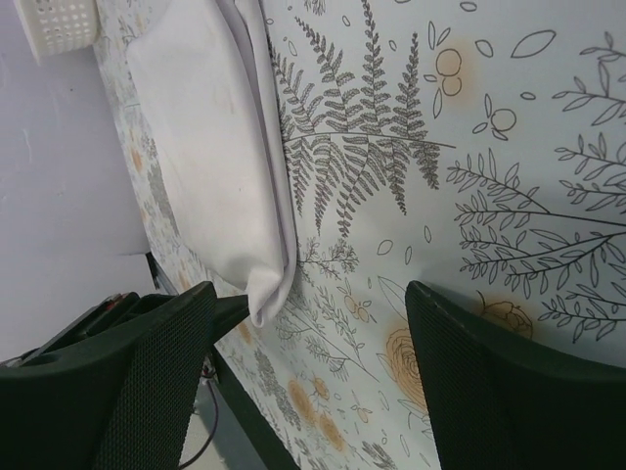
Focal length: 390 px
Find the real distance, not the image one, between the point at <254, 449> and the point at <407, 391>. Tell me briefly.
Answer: The distance is about 446 millimetres.
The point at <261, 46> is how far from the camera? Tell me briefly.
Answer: 192 millimetres.
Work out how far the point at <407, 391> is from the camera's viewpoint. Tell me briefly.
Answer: Somewhere near 182 millimetres.
